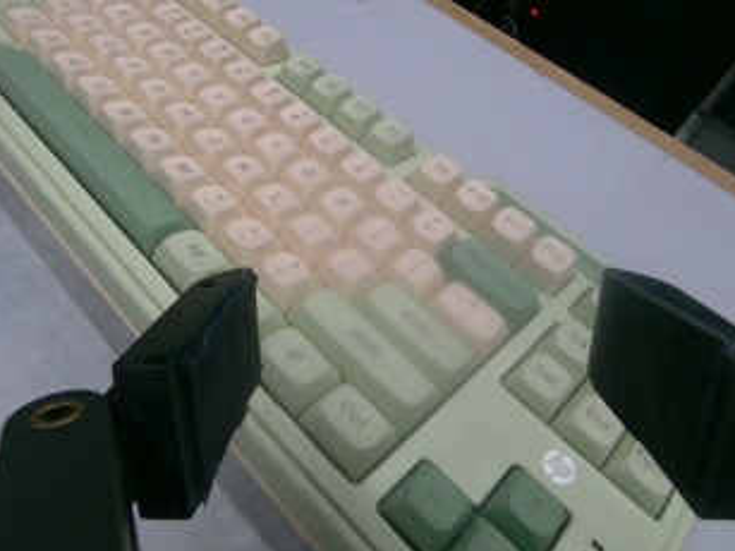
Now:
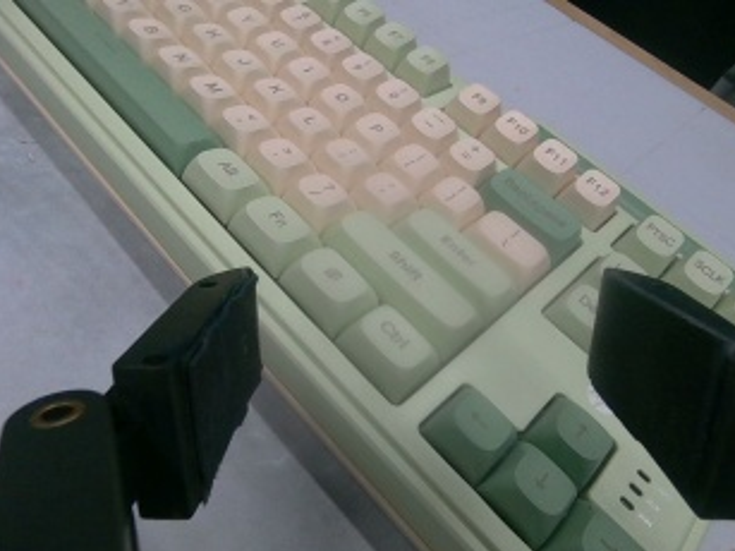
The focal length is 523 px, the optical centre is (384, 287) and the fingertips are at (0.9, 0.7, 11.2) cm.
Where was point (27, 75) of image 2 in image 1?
[3, 155]
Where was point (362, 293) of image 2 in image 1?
[323, 373]
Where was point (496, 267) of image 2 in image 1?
[455, 339]
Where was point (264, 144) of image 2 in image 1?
[231, 225]
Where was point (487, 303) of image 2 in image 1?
[444, 377]
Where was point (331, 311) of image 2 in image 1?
[293, 393]
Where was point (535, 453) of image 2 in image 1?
[489, 530]
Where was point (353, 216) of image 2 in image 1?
[316, 294]
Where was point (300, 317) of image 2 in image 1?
[264, 398]
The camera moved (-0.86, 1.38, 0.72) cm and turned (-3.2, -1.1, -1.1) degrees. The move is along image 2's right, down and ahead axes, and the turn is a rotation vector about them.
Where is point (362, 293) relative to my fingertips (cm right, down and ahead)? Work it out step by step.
In image 1: (323, 373)
Lens distortion: small
Without the rotation = (323, 373) rotated by (3.2, 1.1, 1.1) degrees = (332, 342)
Disparity in y = 342 - 293 = 49 px
Pixels from centre = 342 - 287 = 55 px
Depth = (focal length × move down - pixels from centre × move ahead) / disparity = (523 × 1.38 - 55 × 0.72) / 49 = (721.74 - 39.6) / 49 = 682.14 / 49 = 13.9 cm
Right of the camera = (x - centre x) × depth / focal length = (362 - 384) × 13.9 / 523 = -0.6 cm
Down from the camera = (y - centre y) × depth / focal length = (293 - 287) × 13.9 / 523 = 0.2 cm
Offset = (right, down, depth) - fingertips = (-0.6, 0.2, 13.9) - (0.9, 0.7, 11.2) = (-1.5, -0.5, 2.7) cm
Would the fingertips close on that exact spot? no
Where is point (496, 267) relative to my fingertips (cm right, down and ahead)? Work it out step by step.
In image 1: (455, 339)
Lens distortion: small
Without the rotation = (455, 339) rotated by (3.2, 1.1, 1.1) degrees = (464, 311)
Disparity in y = 311 - 267 = 44 px
Pixels from centre = 311 - 287 = 24 px
Depth = (focal length × move down - pixels from centre × move ahead) / disparity = (523 × 1.38 - 24 × 0.72) / 44 = (721.74 - 17.28) / 44 = 704.46 / 44 = 16.0 cm
Right of the camera = (x - centre x) × depth / focal length = (496 - 384) × 16.0 / 523 = 3.4 cm
Down from the camera = (y - centre y) × depth / focal length = (267 - 287) × 16.0 / 523 = -0.6 cm
Offset = (right, down, depth) - fingertips = (3.4, -0.6, 16.0) - (0.9, 0.7, 11.2) = (2.5, -1.3, 4.8) cm
Would the fingertips close on that exact spot? no
